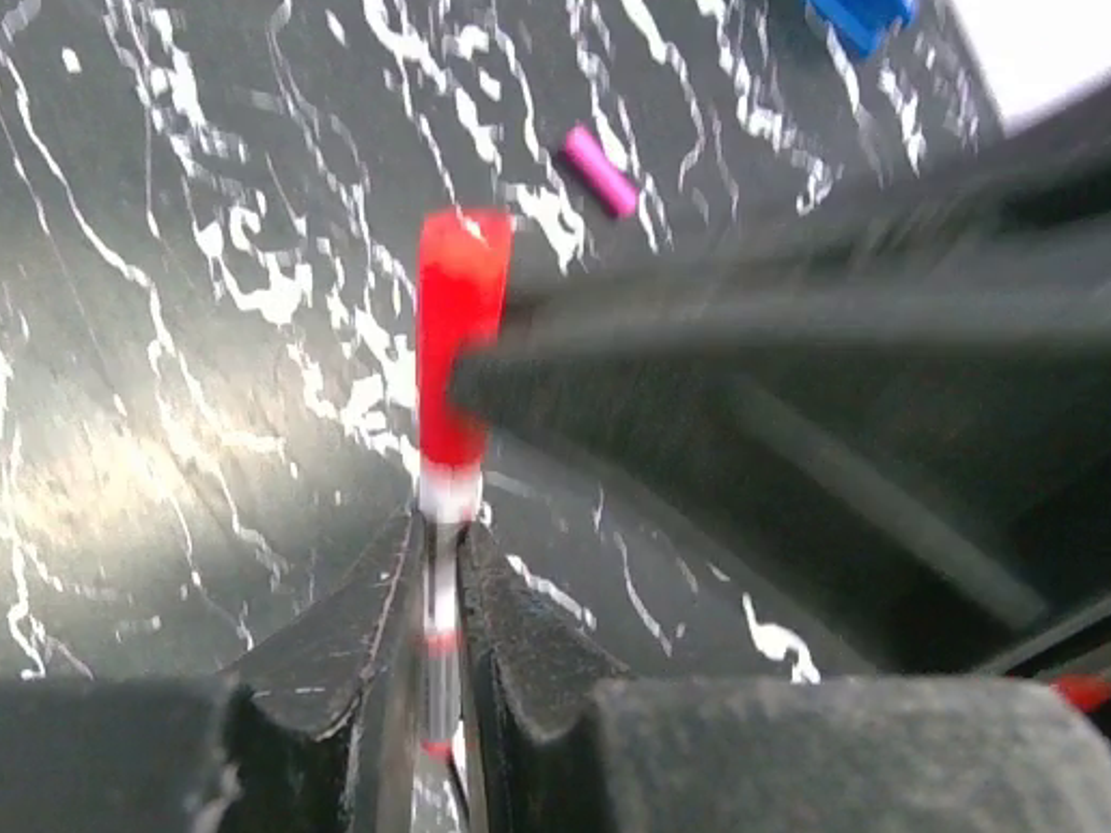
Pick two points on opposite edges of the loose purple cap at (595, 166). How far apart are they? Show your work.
Physical size ≈ 4.4 cm
Endpoints: (569, 134), (633, 212)
Size in pixels = √((633 − 569)² + (212 − 134)²) = 101 px
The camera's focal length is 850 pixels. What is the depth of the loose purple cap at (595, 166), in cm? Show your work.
Depth = focal length × physical size ÷ size in pixels = 850 × 4.4 ÷ 101 = 37.0 cm
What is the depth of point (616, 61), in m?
0.397
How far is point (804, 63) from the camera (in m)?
0.465
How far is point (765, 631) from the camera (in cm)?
36.7
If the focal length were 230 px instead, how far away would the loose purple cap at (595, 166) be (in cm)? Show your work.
Depth = focal length × physical size ÷ size in pixels = 230 × 4.4 ÷ 101 = 10.0 cm
